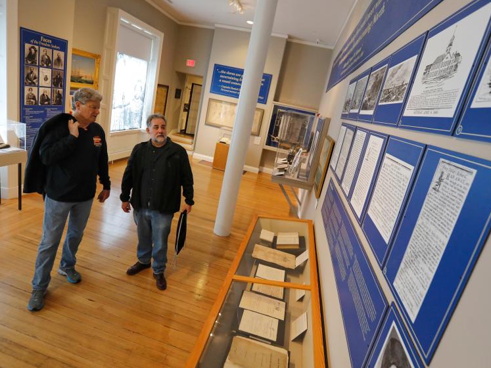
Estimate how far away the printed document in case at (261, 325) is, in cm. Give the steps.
Opposite edges: (240, 319), (277, 331)
Real size ≈ 22.1 cm
Apparent size = √((277 - 240)² + (331 - 319)²) = 39 px
Focal length ≈ 300 px
Depth = focal length · real size / apparent size = 300 · 22.1 / 39 = 170.0 cm
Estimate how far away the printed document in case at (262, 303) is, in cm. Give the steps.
Opposite edges: (240, 298), (285, 311)
Real size ≈ 28.6 cm
Apparent size = √((285 - 240)² + (311 - 298)²) = 47 px
Depth = focal length · real size / apparent size = 300 · 28.6 / 47 = 182.6 cm
